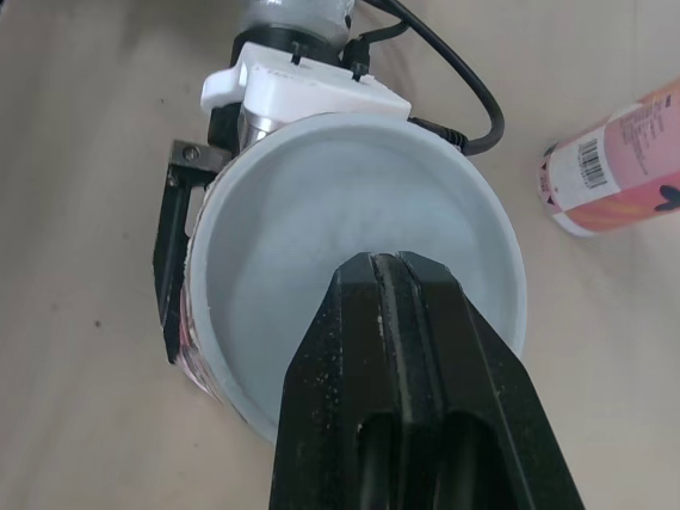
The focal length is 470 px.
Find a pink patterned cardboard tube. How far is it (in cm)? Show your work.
Position in the image: (650, 160)
Edge pixels: (624, 109), (678, 211)
Apparent size = √((678 - 624)² + (211 - 109)²) = 115 px
Real size ≈ 5.9 cm
Depth = focal length × real size / apparent size = 470 × 5.9 / 115 = 24.1 cm
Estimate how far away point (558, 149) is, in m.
0.281
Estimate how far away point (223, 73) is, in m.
0.176
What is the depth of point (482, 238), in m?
0.110
